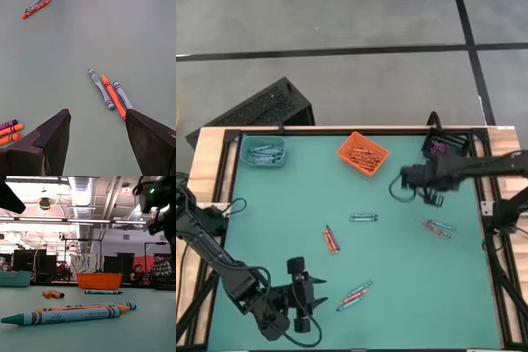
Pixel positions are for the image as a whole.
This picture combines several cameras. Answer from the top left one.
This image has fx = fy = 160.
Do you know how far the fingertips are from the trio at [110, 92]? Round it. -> 13 cm
